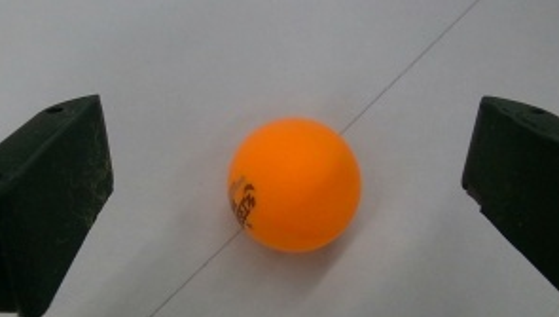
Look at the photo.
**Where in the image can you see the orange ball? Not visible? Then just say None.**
column 294, row 185

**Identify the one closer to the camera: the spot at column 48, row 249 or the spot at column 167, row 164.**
The spot at column 48, row 249

